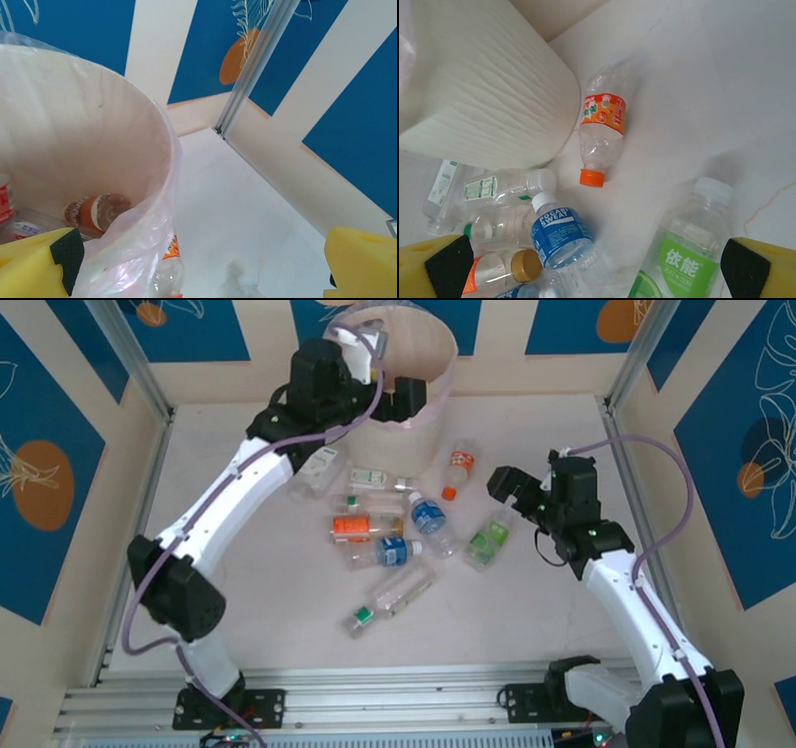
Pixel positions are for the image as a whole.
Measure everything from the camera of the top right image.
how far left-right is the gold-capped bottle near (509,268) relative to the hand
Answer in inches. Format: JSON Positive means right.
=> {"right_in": -4.4}
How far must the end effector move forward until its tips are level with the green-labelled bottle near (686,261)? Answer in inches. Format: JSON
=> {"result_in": 3.1}
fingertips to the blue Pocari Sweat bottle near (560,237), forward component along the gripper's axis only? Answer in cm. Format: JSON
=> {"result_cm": 14.0}
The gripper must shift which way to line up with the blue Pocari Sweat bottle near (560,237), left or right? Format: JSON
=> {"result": "left"}
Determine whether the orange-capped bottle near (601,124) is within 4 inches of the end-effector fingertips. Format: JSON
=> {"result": false}
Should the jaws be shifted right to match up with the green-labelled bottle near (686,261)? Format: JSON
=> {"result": true}
